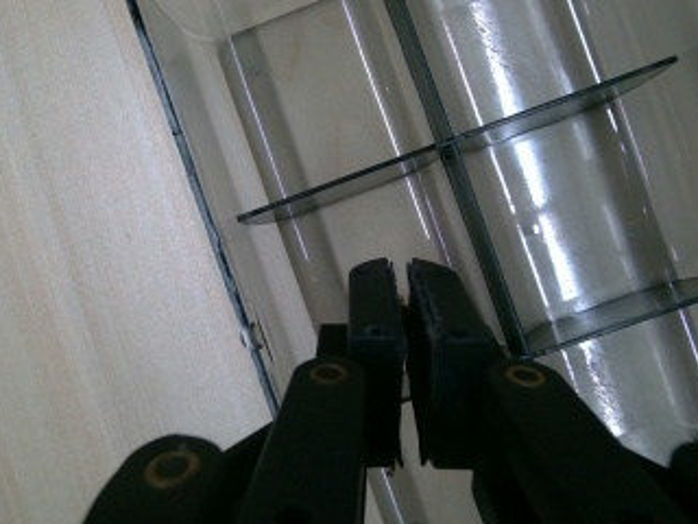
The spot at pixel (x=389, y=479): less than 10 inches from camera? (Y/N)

Y.

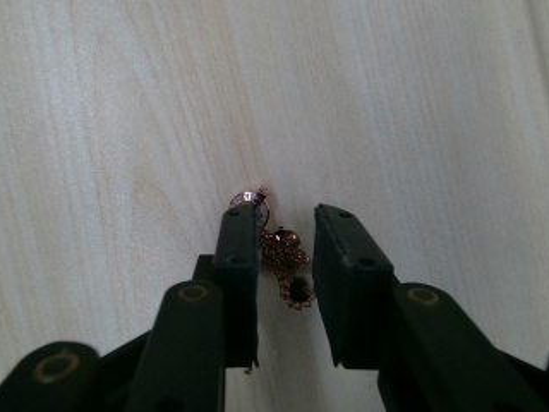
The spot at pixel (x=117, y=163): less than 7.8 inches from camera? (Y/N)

Y.

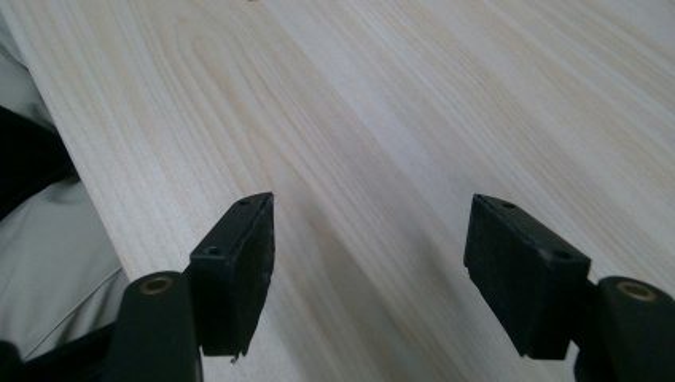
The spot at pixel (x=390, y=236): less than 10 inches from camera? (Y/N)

Y.

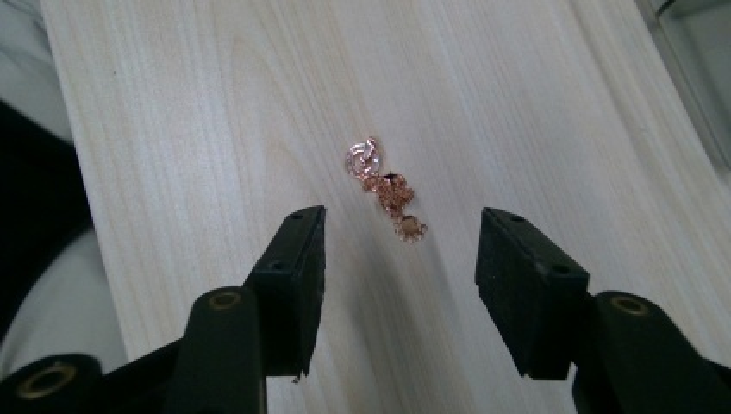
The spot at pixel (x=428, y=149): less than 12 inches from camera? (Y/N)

Y.

